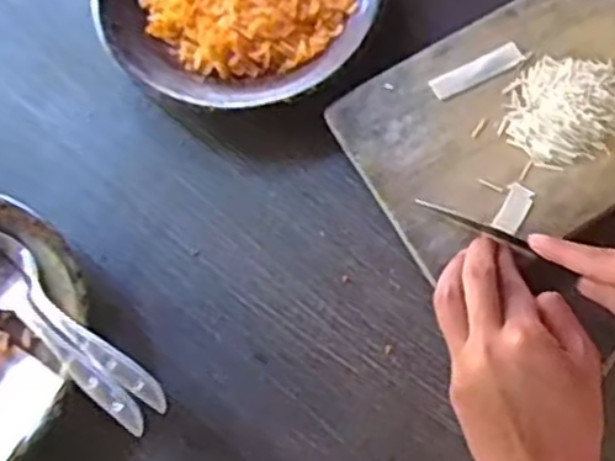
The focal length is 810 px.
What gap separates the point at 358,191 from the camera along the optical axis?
53.0cm

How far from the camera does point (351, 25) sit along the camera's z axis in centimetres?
55.7

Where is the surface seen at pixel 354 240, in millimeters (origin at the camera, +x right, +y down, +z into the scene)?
(32, 7, 520)

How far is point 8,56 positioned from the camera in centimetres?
62.8

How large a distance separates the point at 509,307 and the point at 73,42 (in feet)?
1.196

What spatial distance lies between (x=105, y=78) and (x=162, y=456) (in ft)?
0.858

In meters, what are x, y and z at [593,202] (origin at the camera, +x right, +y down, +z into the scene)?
(0.177, -0.018, 0.483)

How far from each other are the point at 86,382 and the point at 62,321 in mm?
43

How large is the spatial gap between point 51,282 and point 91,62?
167 mm

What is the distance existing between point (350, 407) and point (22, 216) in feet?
0.746

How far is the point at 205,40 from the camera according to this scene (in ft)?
1.888

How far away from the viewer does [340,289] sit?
51.1 centimetres

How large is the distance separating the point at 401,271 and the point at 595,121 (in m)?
0.156

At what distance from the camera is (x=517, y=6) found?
544 mm

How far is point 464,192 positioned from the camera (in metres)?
0.502

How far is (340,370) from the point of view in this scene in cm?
49.1

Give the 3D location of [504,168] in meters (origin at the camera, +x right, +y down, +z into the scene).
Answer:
(0.125, -0.040, 0.506)

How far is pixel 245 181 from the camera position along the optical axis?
0.554 meters
